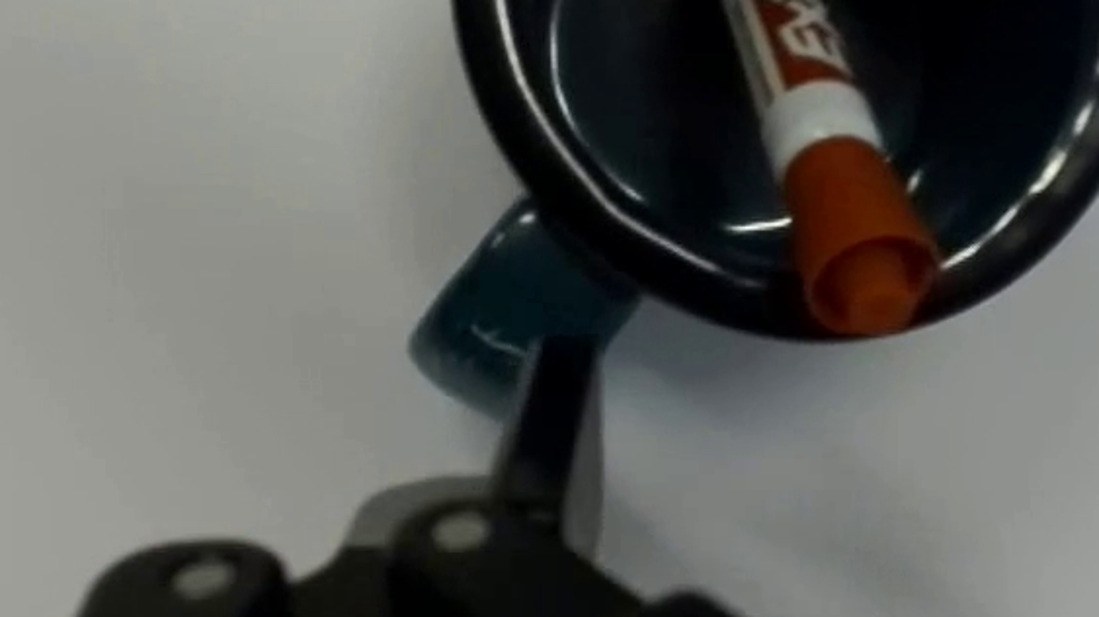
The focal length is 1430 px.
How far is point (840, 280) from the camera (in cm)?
19.6
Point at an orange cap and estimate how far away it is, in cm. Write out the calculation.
Location: (867, 256)
Opposite edges: (833, 136), (887, 332)
Size in pixels = √((887 - 833)² + (332 - 136)²) = 203 px
Real size ≈ 3.0 cm
Distance from the camera = focal length · real size / size in pixels = 1430 · 3.0 / 203 = 21.1 cm
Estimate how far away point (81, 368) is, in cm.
27.8
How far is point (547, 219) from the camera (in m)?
0.21
